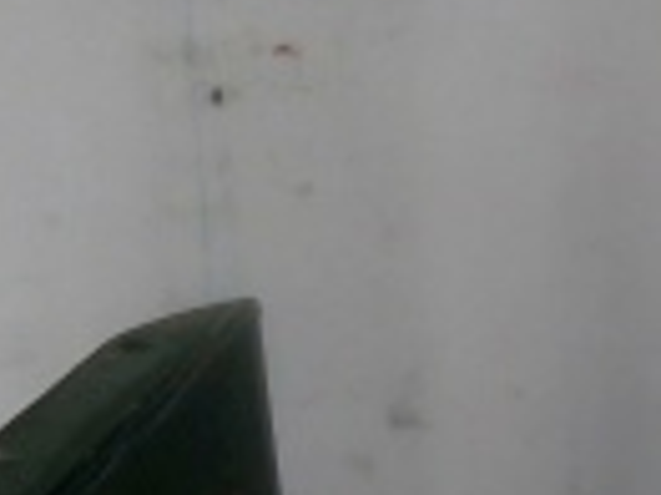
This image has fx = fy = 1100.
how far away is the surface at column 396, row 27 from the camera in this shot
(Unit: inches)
The depth is 8.7 inches.
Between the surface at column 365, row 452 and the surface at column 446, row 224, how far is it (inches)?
Somewhere around 2.1 inches.
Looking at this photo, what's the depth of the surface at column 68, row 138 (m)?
The depth is 0.243 meters.
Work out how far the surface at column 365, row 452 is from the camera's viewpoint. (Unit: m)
Approximately 0.240 meters.
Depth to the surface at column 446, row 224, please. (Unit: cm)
It's 22.6 centimeters away.
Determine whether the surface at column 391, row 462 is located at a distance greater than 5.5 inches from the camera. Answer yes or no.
Yes
